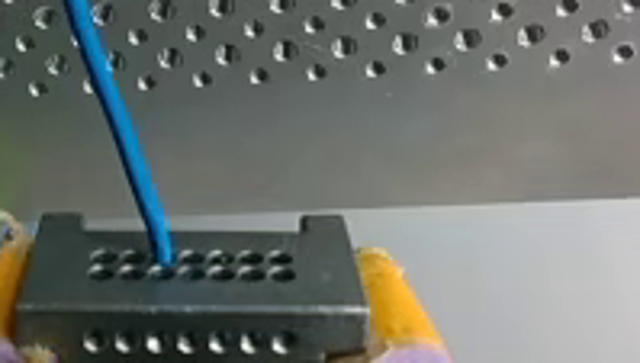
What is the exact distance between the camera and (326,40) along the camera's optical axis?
1.076 feet

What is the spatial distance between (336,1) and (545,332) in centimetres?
23.0

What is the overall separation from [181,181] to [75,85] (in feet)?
0.193

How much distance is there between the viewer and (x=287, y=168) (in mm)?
368

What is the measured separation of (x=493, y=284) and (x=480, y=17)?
163 millimetres

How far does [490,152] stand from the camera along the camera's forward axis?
0.365 meters

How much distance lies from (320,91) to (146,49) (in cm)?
6.3

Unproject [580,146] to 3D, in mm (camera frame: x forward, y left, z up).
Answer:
(365, -92, 13)

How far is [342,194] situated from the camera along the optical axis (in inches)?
14.88

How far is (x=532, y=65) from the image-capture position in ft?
1.113

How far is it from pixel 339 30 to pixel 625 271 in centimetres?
19.3

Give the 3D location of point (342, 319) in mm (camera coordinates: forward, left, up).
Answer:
(124, -3, -17)

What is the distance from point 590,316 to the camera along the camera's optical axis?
47.1 centimetres

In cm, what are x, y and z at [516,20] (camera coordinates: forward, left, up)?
(32.6, -6.3, 5.3)

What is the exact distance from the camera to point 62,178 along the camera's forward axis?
0.367 m

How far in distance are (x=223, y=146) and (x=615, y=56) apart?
0.138m

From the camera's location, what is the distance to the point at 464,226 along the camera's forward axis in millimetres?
424

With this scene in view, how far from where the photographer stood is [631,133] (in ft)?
1.184
